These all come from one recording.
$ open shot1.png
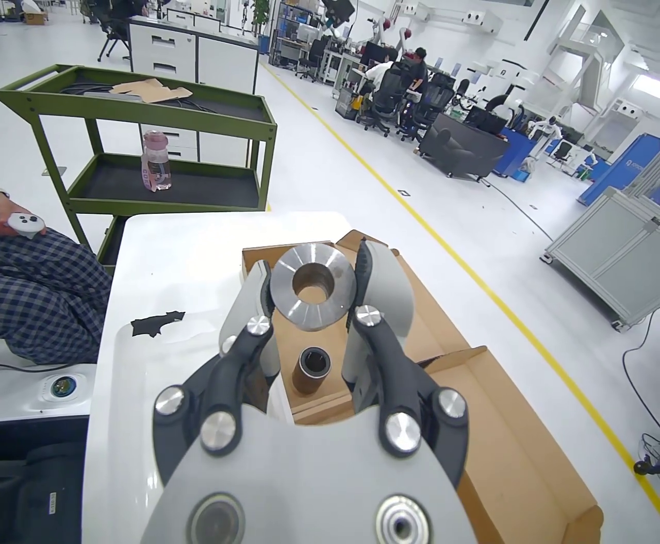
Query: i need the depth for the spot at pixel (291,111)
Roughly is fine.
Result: Approximately 11 feet
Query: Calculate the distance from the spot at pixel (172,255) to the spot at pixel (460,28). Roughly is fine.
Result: Approximately 22 feet
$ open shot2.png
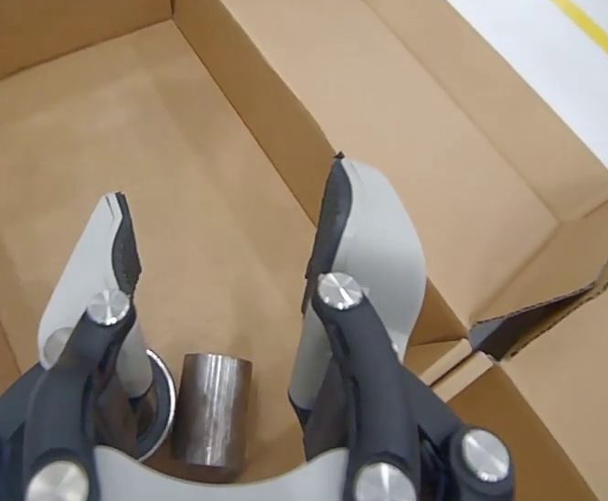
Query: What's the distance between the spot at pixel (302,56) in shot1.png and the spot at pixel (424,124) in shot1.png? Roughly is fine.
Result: Approximately 10 feet
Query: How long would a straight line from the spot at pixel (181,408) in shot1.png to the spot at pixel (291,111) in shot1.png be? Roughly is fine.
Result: Approximately 13 feet
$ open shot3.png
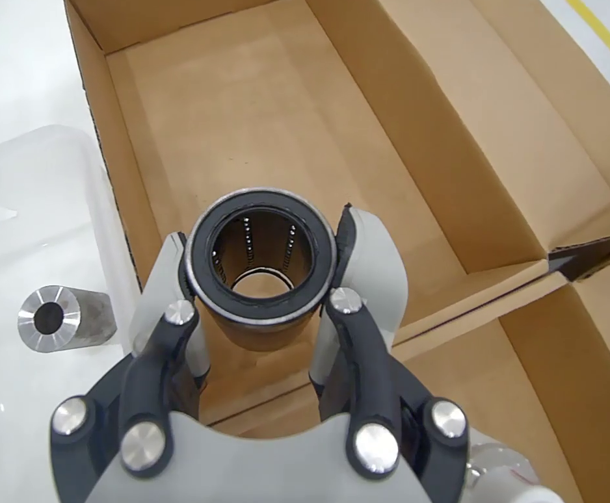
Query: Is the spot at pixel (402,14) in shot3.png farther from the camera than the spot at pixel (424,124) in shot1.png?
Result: No
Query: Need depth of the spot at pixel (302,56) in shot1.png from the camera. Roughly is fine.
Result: Approximately 16 feet
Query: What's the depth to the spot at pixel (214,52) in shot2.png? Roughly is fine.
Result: Approximately 1 foot
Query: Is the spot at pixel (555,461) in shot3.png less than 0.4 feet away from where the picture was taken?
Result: No
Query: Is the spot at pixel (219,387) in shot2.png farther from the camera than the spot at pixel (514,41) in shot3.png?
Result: No
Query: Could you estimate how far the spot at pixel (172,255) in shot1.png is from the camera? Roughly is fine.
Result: Approximately 2 feet
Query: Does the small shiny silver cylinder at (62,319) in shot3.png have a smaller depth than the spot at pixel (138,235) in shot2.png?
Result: Yes
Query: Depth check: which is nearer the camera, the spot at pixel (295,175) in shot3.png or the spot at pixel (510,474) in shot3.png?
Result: The spot at pixel (510,474) in shot3.png
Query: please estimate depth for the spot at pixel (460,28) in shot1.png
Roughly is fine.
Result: Approximately 15 feet
